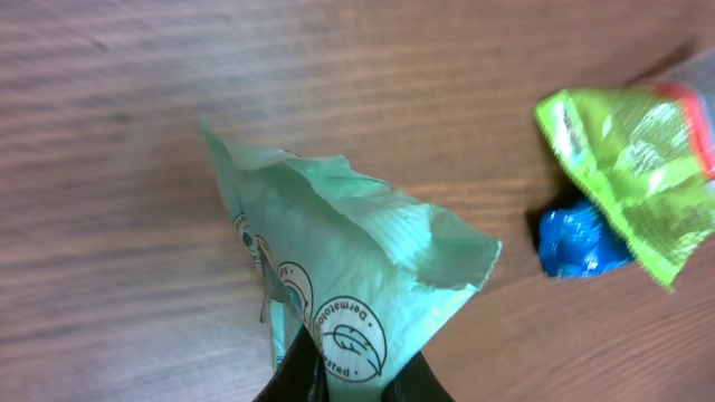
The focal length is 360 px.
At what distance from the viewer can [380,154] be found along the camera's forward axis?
0.203 m

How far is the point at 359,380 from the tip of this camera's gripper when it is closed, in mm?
36

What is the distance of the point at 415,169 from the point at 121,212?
15.0 cm

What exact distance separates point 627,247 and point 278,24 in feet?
0.869

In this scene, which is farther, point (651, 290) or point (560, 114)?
point (651, 290)

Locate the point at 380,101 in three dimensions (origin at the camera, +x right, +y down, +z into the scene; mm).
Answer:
(14, -54, 198)

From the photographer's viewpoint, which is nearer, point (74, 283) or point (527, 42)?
point (74, 283)

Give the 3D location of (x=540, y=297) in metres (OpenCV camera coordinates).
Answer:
(0.143, 0.076, 0.277)

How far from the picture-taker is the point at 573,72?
0.257 meters

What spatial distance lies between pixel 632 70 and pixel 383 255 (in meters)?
0.324

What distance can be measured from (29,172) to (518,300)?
29.2 centimetres

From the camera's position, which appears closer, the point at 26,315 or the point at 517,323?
the point at 26,315

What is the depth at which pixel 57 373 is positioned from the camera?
154 millimetres

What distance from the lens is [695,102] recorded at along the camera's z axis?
0.763 ft

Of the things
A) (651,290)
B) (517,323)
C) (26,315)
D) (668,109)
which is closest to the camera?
(26,315)

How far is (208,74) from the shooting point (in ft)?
0.529

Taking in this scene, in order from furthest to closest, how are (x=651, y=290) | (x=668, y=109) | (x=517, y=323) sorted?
(x=651, y=290) → (x=517, y=323) → (x=668, y=109)

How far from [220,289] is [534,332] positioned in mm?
238

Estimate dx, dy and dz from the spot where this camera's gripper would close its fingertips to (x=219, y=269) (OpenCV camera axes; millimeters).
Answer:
(-65, -1, 81)

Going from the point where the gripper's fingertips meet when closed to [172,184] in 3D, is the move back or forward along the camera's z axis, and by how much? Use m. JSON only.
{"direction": "forward", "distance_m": 0.067}

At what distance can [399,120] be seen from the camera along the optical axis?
204 mm

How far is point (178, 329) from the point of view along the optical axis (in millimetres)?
172

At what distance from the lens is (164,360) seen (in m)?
0.171

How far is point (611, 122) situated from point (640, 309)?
0.213 m

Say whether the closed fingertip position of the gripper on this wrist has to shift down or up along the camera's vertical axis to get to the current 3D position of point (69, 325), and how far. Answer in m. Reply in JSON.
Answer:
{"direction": "down", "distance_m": 0.019}

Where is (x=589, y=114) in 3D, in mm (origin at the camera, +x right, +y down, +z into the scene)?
(156, -56, 239)

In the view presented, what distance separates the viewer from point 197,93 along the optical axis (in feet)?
0.527
